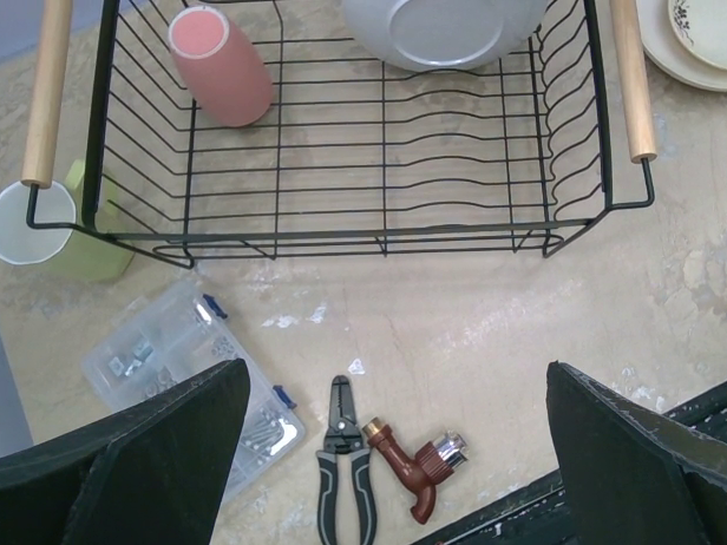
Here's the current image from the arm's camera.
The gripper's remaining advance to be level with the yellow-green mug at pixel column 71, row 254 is 25.0 centimeters.
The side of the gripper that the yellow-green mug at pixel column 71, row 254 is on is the left.
